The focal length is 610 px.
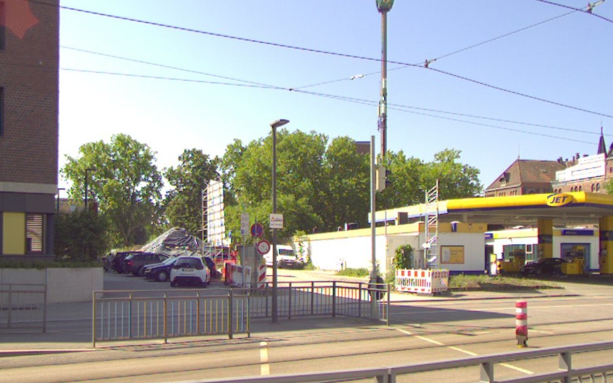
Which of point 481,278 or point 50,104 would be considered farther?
point 481,278

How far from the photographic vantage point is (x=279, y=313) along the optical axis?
50.7ft

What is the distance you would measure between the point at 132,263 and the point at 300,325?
87.3 ft

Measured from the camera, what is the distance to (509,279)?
1329 inches

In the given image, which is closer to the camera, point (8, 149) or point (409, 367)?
point (409, 367)

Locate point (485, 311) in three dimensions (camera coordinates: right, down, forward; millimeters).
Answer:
(4815, 3207, 17522)

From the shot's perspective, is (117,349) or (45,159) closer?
(117,349)

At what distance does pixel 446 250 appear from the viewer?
4444cm

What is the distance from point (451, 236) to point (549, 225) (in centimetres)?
3003

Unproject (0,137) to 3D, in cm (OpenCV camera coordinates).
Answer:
(-1055, -186, 1984)

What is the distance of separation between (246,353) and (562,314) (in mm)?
10704

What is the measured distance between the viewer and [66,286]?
1986cm

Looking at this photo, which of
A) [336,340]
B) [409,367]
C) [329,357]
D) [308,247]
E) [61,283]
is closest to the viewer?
[409,367]

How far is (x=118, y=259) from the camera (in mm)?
41199

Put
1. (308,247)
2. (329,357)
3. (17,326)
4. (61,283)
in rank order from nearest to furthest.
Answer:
(329,357), (17,326), (61,283), (308,247)

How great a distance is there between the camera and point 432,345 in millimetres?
10952

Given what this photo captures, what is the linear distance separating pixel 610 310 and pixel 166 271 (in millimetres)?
21564

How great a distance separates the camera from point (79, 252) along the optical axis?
21427 mm

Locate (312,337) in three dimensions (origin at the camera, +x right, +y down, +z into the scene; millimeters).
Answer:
(95, 2715, 11768)

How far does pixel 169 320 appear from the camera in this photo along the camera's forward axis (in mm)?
13634

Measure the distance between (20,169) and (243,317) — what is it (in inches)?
427

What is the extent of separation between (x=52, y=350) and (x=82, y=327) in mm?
2880

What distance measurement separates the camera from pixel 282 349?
10217 millimetres
